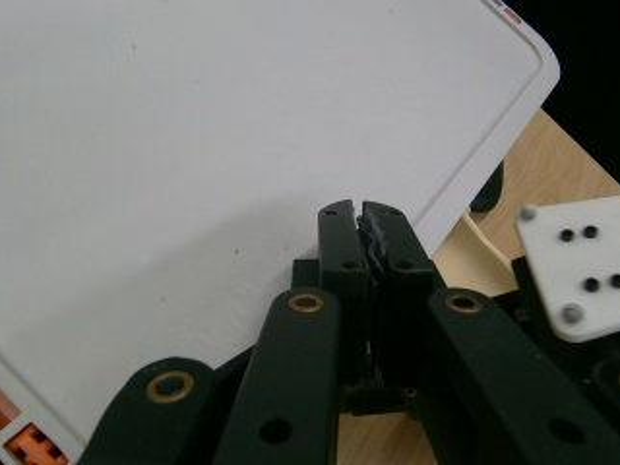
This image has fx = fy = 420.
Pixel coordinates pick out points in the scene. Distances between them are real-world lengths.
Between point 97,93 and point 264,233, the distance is 57 mm.
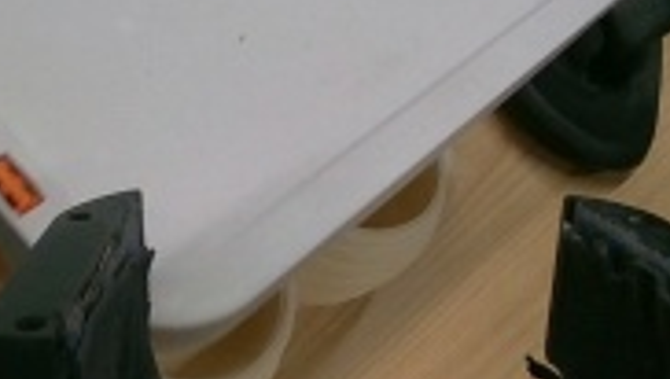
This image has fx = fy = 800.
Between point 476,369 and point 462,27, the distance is 199 mm.
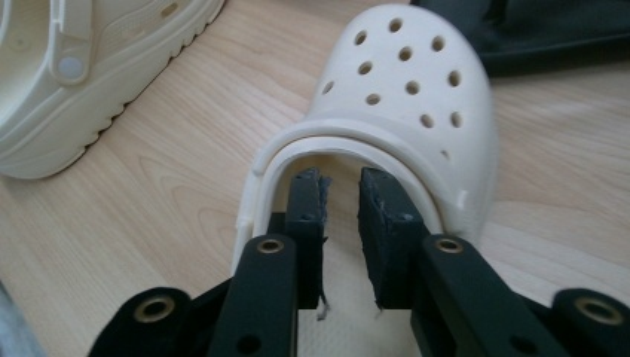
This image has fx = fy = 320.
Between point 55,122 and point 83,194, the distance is 56 mm.
